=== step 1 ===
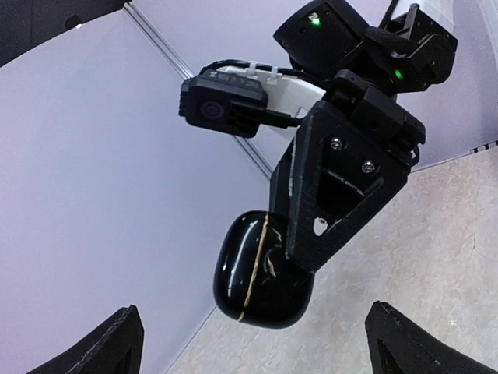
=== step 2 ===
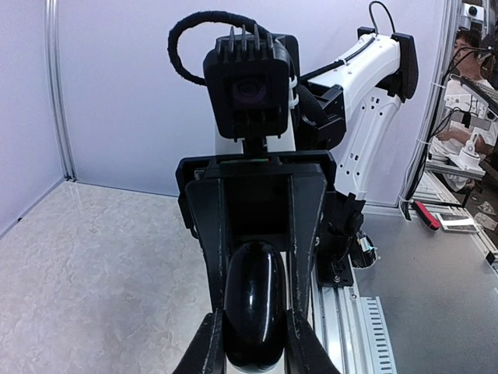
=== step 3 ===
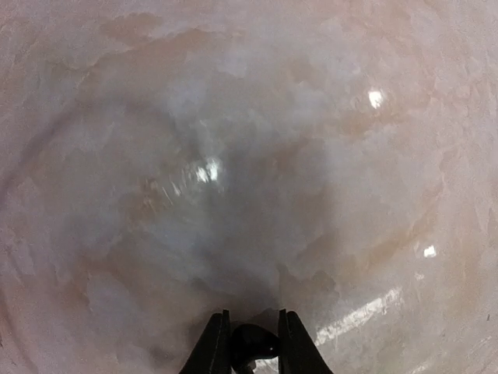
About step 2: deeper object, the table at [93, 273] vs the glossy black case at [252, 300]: The table.
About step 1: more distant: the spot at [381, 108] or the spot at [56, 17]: The spot at [56, 17].
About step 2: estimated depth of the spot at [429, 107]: 0.560 meters.
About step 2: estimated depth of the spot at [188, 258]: 0.507 meters.
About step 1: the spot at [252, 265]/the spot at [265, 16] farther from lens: The spot at [265, 16].
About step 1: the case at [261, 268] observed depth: 0.118 meters.
